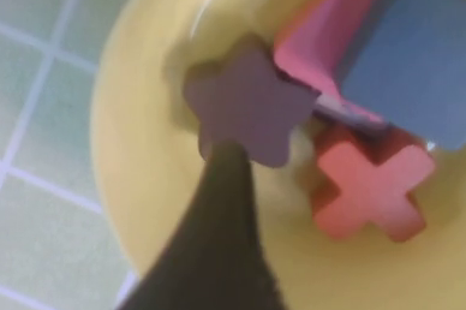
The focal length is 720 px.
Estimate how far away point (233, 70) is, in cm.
18.2
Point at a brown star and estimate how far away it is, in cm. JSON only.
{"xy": [249, 101], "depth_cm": 18.2}
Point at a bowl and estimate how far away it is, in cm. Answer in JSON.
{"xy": [143, 59], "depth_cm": 18.1}
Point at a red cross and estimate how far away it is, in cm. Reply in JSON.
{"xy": [370, 185], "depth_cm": 18.9}
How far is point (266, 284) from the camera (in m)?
0.073
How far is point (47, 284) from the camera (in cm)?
22.9
